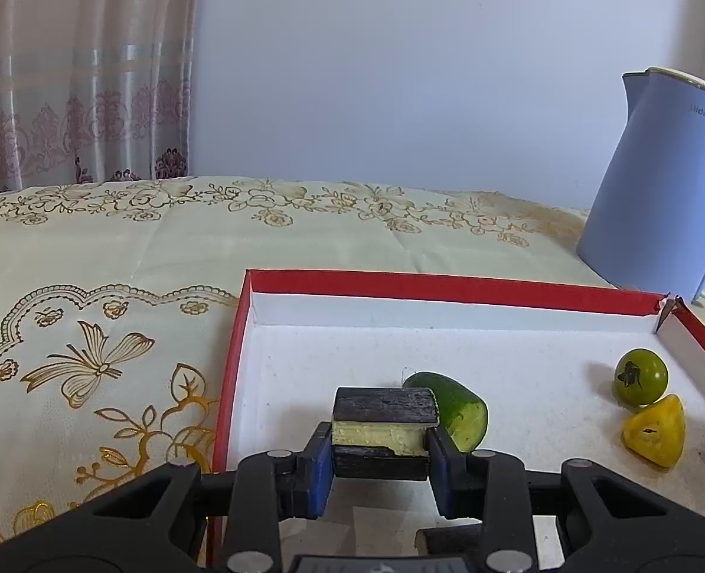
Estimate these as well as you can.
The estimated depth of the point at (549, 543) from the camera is 14.2 cm.
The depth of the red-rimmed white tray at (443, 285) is 26.3 cm.
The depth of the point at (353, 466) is 13.6 cm.
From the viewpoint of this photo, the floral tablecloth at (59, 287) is 26.3 cm away.
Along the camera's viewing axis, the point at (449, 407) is 17.4 cm out.
